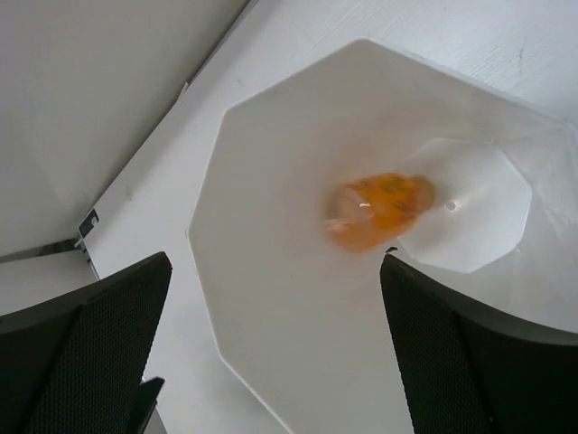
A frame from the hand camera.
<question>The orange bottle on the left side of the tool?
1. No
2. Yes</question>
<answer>1. No</answer>
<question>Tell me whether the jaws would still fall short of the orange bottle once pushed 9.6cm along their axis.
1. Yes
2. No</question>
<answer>1. Yes</answer>
